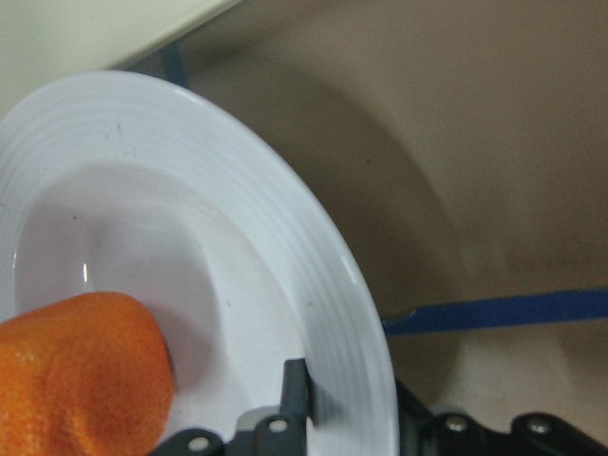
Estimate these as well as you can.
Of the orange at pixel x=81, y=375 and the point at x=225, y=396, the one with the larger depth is the point at x=225, y=396.
